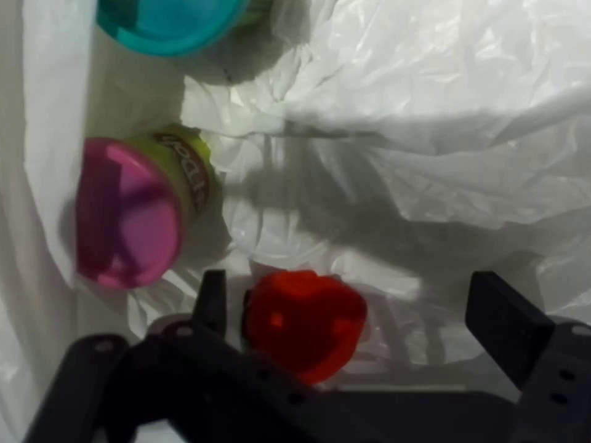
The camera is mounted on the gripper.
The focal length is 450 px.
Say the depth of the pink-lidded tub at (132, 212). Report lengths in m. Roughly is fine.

About 0.14 metres.

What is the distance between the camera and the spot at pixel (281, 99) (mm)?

Approximately 155 millimetres.

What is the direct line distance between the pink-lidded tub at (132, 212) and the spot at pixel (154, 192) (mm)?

About 10 millimetres apart.

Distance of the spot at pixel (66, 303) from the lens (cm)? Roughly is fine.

14 centimetres or so.

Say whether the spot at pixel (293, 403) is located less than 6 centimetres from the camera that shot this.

no

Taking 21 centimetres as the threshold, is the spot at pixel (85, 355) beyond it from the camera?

no

